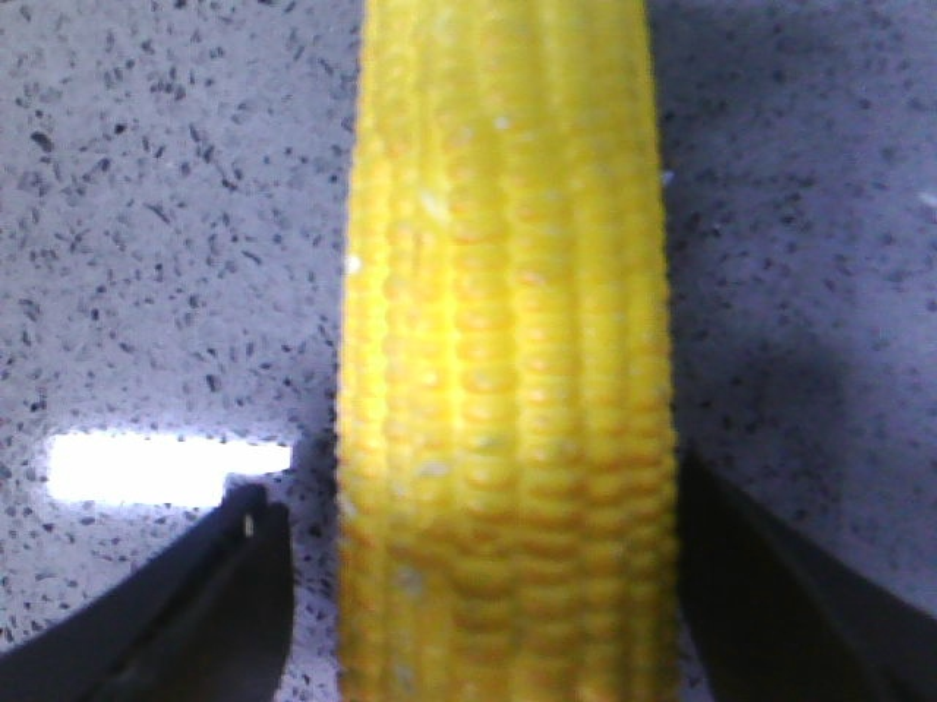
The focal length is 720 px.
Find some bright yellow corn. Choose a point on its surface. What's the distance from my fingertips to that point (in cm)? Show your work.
Where the fingertips would meet: pixel (482, 531), depth ~ 11.7 cm
Bright yellow corn: pixel (505, 474), depth ~ 9.0 cm
Ahead = object depth - fingertip depth = 9.0 - 11.7 = -2.7 cm
Right of the fingertips ~ 0.2 cm
Down from the fingertips ~ -1.4 cm
Total distance = sqrt(ahead**2 + right**2 + down**2) = sqrt((-2.7)**2 + 0.2**2 + (-1.4)**2) = 3.0 cm
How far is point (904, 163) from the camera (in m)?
0.134
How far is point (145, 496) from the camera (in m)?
0.136
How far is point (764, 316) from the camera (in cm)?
13.4
